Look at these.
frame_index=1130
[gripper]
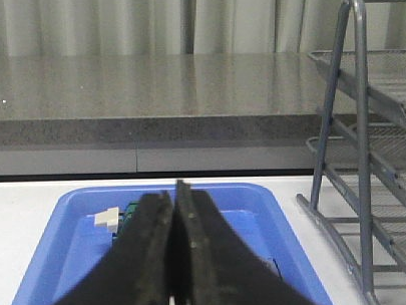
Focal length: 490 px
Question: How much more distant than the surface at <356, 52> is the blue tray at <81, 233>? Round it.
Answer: 14 centimetres

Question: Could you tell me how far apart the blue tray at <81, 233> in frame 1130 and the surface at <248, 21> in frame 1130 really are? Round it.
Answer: 84 centimetres

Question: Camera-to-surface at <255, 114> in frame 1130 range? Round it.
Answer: 72 centimetres

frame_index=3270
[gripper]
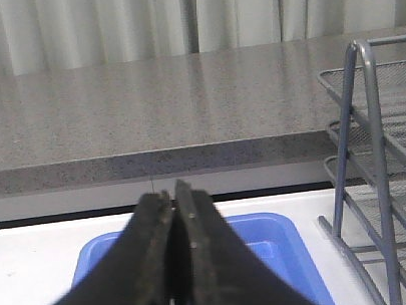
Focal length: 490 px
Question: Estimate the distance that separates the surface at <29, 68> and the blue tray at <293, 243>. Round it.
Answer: 93 centimetres

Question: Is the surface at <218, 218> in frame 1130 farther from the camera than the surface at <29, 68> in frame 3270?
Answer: no

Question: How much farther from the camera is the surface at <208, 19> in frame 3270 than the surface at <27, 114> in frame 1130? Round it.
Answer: 49 centimetres

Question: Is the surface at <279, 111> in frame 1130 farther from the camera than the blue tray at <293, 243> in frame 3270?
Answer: yes

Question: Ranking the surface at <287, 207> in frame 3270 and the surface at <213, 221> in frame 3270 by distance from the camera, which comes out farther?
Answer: the surface at <287, 207> in frame 3270

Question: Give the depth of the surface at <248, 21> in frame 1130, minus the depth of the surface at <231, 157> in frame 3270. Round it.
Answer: 53 centimetres

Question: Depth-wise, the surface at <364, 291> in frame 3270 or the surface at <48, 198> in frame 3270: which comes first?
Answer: the surface at <364, 291> in frame 3270

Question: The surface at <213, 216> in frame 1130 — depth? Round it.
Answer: 11 centimetres

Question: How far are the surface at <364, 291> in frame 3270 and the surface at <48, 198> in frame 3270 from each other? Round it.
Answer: 44 centimetres

